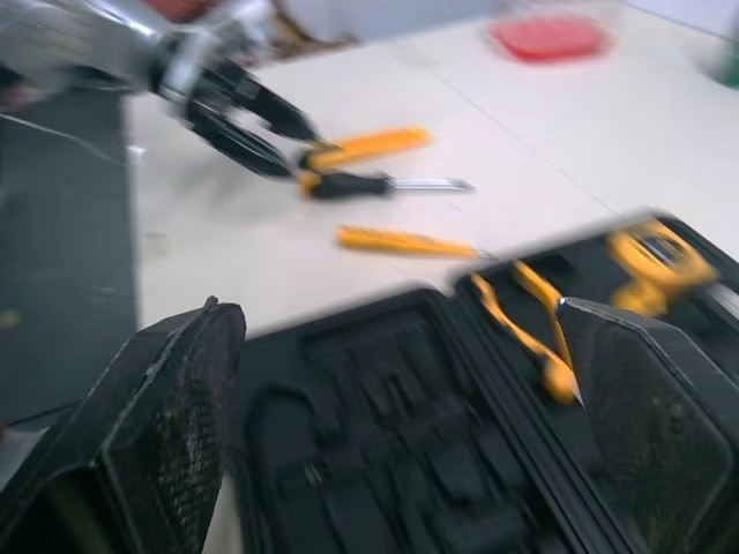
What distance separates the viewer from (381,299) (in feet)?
1.02

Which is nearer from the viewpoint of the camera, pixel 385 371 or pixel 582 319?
pixel 582 319

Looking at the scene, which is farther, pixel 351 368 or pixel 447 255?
pixel 447 255

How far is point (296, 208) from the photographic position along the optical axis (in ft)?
1.44

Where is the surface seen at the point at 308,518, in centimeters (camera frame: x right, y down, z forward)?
(-3.0, 11.8, 22.0)

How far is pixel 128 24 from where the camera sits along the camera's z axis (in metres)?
0.34

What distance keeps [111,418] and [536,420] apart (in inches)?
8.72

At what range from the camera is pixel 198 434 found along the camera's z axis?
70 mm

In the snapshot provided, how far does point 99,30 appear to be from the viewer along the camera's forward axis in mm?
335

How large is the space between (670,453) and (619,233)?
12.25 inches

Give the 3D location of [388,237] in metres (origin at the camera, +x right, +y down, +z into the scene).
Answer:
(0.016, -0.034, 0.383)

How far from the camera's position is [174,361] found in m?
0.07

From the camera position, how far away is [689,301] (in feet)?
0.95

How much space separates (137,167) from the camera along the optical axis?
1.724 feet

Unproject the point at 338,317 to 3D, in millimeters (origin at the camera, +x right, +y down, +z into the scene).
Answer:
(-20, 27, 298)

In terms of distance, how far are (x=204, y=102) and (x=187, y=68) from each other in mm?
26

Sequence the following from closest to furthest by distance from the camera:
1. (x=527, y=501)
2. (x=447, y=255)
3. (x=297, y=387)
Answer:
(x=527, y=501) < (x=297, y=387) < (x=447, y=255)

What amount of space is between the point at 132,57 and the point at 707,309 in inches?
17.57

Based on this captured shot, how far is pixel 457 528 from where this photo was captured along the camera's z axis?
208 millimetres

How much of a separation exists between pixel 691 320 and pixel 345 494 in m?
0.24

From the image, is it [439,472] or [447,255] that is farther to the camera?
[447,255]

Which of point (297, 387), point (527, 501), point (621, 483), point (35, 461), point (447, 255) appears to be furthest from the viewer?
point (447, 255)
